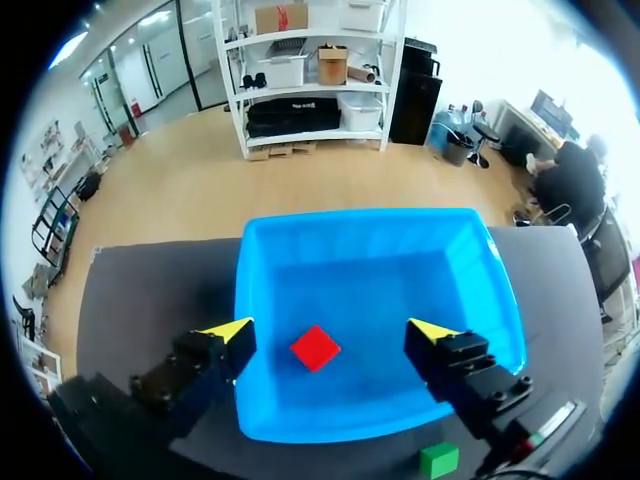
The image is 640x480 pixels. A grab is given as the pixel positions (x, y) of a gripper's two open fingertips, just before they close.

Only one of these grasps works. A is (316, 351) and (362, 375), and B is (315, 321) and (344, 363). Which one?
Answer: B

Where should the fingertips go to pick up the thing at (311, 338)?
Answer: [[294, 369], [338, 333]]

